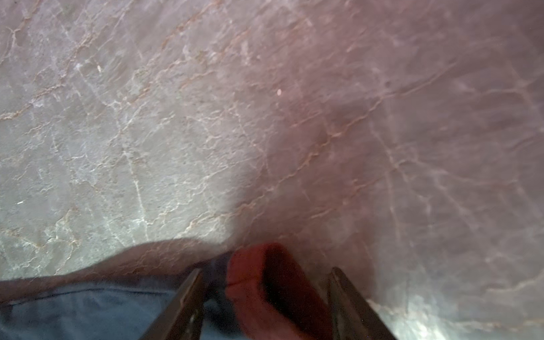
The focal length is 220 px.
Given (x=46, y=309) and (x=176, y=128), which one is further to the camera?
(x=46, y=309)

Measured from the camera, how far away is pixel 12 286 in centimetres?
16.3

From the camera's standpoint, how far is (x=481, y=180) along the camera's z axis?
8.5 cm

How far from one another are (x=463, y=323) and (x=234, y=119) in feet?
0.396

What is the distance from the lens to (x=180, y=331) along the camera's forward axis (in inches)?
2.81

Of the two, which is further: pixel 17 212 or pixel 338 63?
pixel 17 212

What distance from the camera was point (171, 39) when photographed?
11.1 centimetres

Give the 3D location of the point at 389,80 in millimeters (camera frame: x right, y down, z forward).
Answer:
(46, -33, 89)

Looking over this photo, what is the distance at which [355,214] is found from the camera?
9.7cm

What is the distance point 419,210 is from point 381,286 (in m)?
0.034

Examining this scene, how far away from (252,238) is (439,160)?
8.4 cm

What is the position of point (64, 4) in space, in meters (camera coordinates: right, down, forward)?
(-0.130, -0.097, 0.128)

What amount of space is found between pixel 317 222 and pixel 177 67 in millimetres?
100

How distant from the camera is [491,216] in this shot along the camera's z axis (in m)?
0.085

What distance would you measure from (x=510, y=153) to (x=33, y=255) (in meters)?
0.270

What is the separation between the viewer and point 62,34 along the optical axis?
5.13 inches

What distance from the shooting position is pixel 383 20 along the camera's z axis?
8.7 centimetres

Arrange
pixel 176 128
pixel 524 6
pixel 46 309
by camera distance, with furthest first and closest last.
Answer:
pixel 46 309 → pixel 176 128 → pixel 524 6

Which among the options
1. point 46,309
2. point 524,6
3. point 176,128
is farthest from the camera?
point 46,309

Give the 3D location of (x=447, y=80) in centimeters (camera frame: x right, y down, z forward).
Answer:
(6.5, -3.1, 8.4)

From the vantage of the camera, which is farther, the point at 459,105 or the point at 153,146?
the point at 153,146

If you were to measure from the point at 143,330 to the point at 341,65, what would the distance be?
0.163 metres

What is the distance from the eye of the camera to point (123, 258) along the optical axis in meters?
0.133
